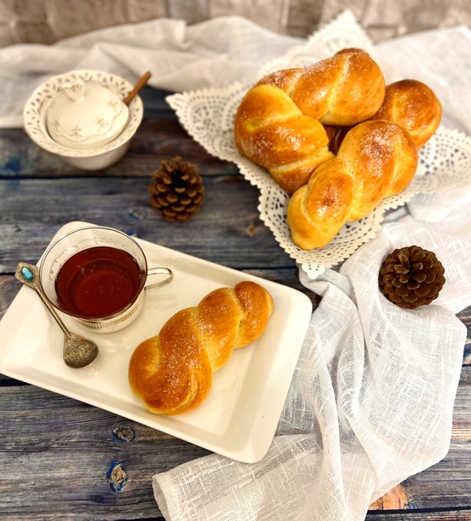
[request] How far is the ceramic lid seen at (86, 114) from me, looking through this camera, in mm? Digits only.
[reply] 692
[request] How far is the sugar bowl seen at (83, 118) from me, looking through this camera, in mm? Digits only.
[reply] 691
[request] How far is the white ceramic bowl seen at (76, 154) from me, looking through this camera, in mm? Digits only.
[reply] 689
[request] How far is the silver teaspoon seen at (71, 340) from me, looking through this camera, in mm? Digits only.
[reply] 631
